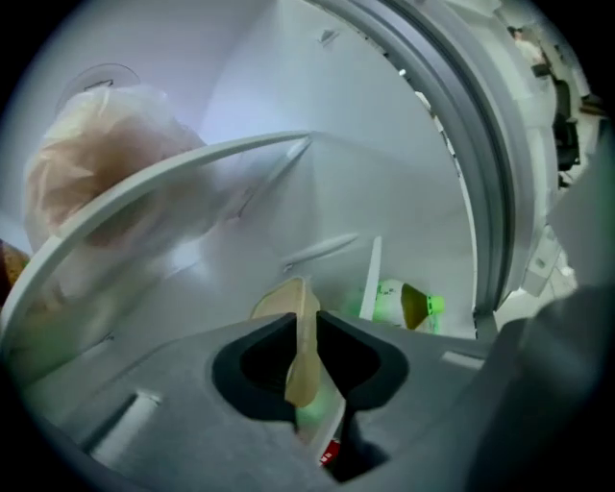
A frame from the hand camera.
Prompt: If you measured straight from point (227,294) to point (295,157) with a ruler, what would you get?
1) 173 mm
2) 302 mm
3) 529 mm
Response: 2

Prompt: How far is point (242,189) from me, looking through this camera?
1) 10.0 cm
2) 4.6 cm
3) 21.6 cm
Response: 3

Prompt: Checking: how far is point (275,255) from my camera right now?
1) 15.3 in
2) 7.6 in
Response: 1

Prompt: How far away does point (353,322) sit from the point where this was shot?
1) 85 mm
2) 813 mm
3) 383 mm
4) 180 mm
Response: 1

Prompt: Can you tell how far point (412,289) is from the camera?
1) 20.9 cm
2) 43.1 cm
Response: 1

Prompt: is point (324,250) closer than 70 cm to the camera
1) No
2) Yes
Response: 2

